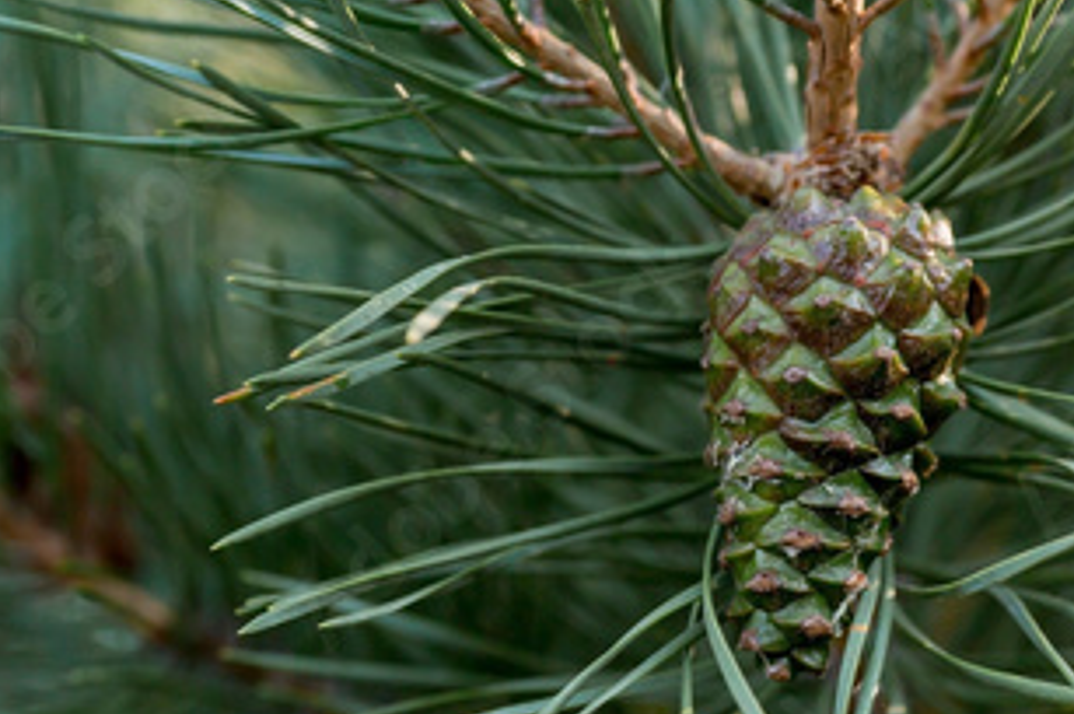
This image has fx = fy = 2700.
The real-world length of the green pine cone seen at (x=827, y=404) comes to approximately 48 millimeters.
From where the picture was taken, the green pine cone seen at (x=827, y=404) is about 262 millimeters away.
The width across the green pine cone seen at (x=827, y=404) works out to 23 millimeters.
